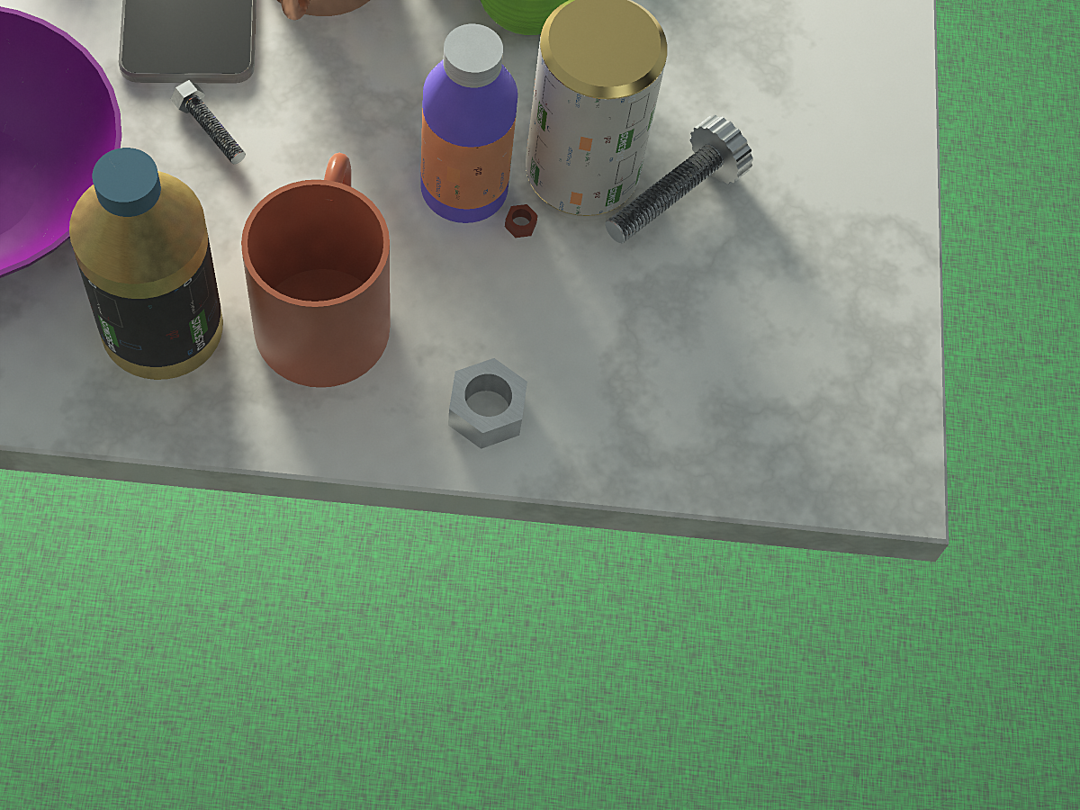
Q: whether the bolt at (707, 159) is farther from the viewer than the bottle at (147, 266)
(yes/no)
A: yes
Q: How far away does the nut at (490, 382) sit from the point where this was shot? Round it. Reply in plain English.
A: Estimated at 96 cm.
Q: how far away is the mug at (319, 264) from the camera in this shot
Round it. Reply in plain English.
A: I'd estimate 99 cm.
